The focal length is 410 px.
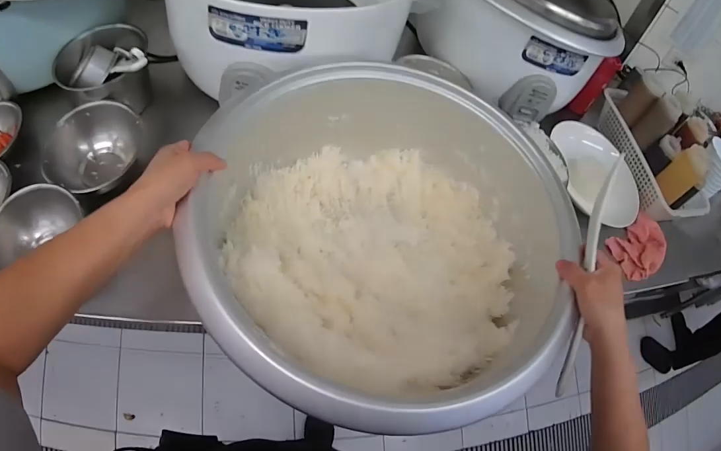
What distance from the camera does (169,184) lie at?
1.093 feet

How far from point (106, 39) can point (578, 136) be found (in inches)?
37.48

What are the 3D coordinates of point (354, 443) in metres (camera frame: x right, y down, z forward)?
(-0.002, 0.737, 1.242)

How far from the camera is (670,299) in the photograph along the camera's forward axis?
5.794ft

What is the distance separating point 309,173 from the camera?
1.911 feet

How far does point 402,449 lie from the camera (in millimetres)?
1267

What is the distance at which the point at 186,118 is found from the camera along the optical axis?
29.29 inches

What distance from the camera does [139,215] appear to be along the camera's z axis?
1.007 feet

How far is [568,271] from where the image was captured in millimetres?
403

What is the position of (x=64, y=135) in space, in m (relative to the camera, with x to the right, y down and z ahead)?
(-0.451, -0.137, 0.493)

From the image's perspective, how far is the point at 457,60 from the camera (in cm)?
73.2

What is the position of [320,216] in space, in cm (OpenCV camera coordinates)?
(-5.4, -1.2, 55.2)

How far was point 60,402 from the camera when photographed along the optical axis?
1013mm
